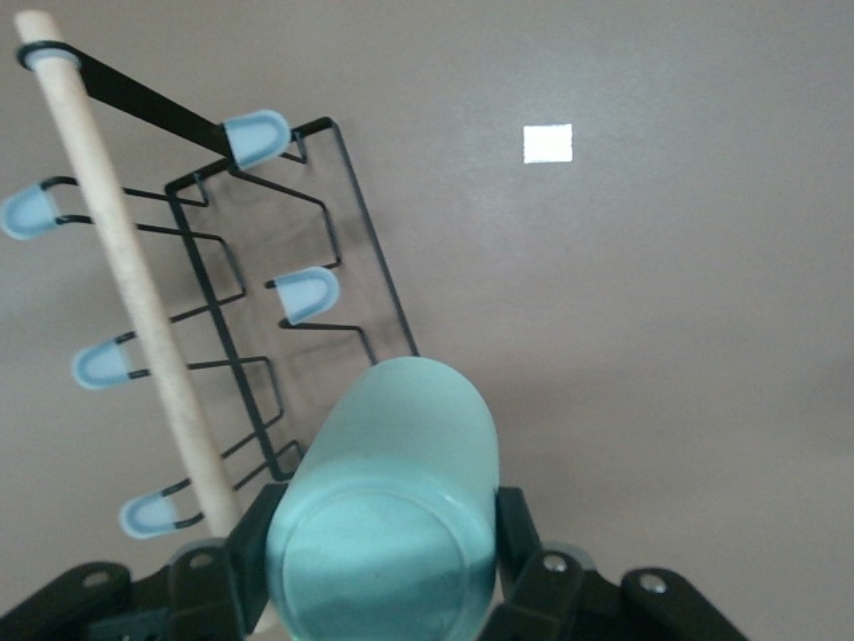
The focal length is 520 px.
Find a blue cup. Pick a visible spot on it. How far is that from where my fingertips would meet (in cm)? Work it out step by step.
Where the fingertips would meet: pixel (396, 510), depth ≈ 16.4 cm
Blue cup: pixel (380, 540), depth ≈ 12.1 cm
Forward = object depth - fingertip depth = 12.1 - 16.4 = -4.3 cm
Right of the fingertips ≈ -0.1 cm
Down from the fingertips ≈ -0.9 cm
Straight-line distance = sqrt(forward^2 + right^2 + down^2) = sqrt((-4.3)^2 + (-0.1)^2 + (-0.9)^2) = 4.4 cm
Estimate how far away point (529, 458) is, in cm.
36.3
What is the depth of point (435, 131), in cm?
34.7
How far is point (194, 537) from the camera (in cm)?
40.4
